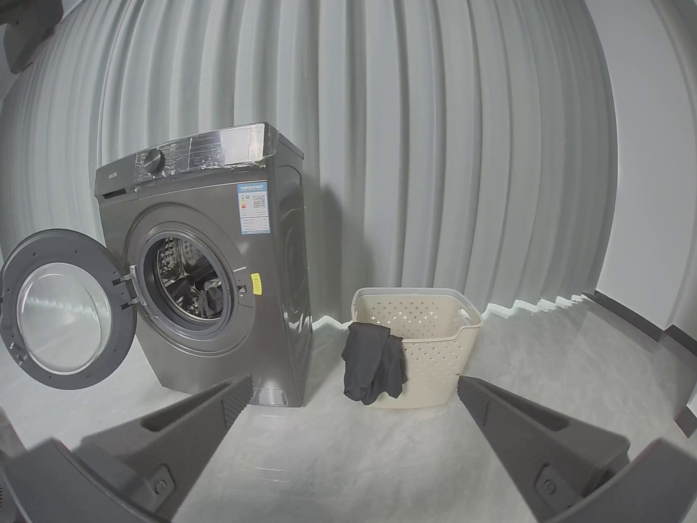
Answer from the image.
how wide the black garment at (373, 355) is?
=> ~0.160 metres
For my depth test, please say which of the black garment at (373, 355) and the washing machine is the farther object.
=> The washing machine
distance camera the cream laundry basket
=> ~0.810 metres
